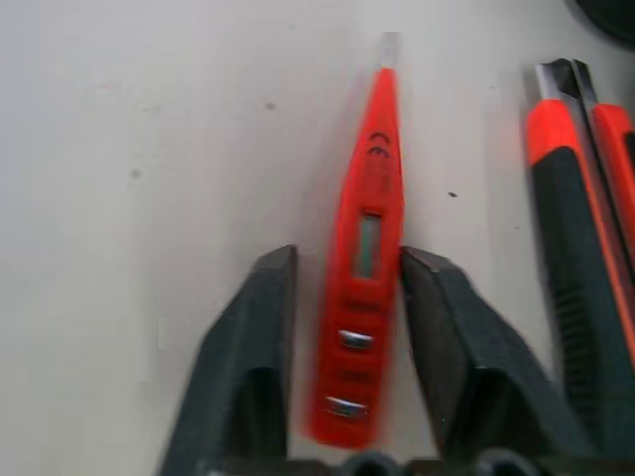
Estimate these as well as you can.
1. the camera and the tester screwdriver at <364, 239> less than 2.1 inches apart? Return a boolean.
false
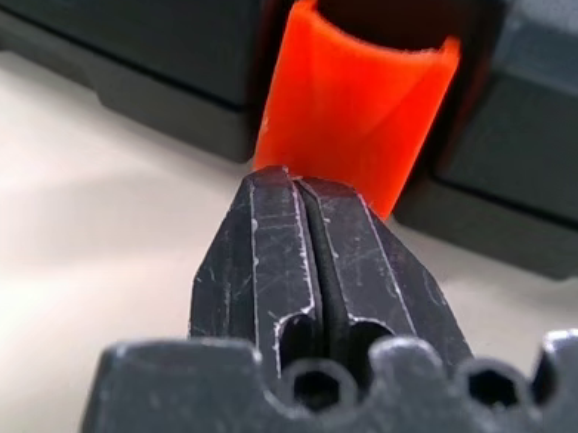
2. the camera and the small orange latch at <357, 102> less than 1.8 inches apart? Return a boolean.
false
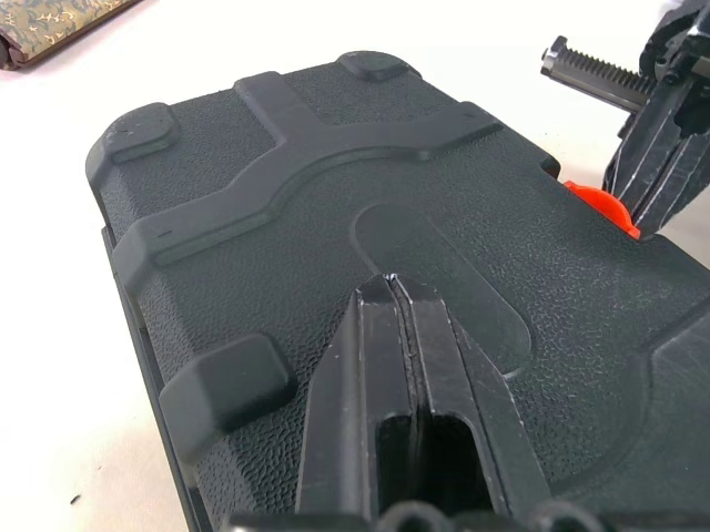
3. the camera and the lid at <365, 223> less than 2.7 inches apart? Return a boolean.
false
